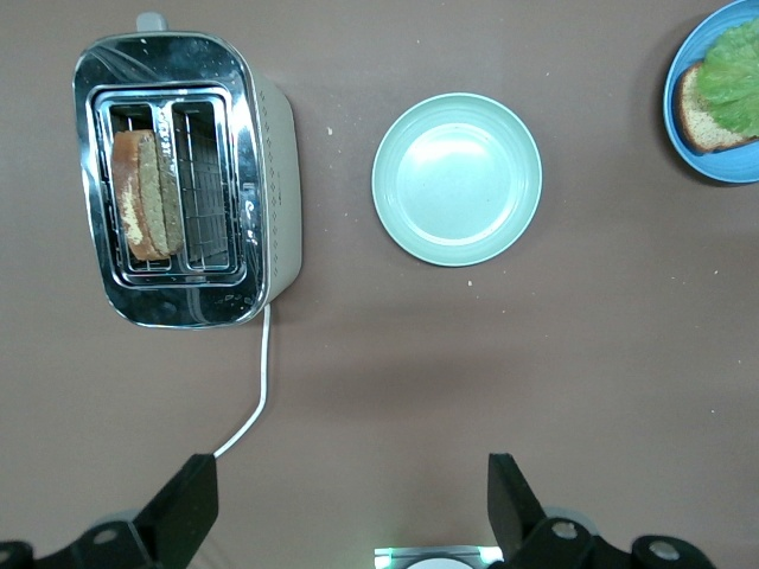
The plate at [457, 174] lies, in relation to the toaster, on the right side of it in the image.
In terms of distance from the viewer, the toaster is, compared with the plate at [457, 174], closer.
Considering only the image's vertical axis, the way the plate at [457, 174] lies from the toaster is down.
